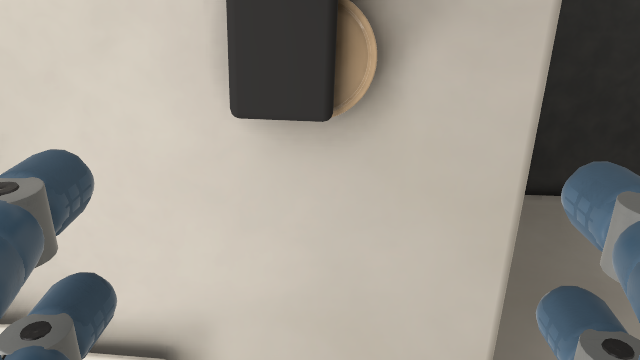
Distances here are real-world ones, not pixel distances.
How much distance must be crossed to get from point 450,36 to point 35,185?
14.27 inches

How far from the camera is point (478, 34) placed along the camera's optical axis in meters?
0.403

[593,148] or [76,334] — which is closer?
[76,334]

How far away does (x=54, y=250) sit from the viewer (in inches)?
4.32

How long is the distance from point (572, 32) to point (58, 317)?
1230 mm

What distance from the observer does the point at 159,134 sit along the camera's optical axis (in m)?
0.443

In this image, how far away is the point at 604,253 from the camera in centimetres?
10.7

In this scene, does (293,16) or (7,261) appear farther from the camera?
(293,16)

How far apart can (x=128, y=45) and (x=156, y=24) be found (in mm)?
31

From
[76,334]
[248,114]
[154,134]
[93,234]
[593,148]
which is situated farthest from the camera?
[593,148]

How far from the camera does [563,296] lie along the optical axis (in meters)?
0.133

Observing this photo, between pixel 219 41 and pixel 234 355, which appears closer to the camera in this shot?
pixel 219 41

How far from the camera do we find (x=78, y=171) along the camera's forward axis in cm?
12.3

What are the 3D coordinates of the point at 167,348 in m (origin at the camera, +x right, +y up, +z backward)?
(-0.164, -0.182, -0.532)

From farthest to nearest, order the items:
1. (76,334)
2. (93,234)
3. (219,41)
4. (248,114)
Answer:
(93,234)
(219,41)
(248,114)
(76,334)

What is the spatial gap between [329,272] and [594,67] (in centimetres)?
96.5

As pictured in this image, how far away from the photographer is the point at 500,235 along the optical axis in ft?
1.541

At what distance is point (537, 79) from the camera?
41.5cm

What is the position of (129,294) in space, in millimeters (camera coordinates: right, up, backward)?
(-196, -118, -507)

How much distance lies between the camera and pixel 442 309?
503 millimetres

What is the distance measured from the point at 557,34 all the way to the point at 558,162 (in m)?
0.311

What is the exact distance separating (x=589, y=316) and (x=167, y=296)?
452 mm

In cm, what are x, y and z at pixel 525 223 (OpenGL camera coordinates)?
(45.6, -9.7, -109.5)
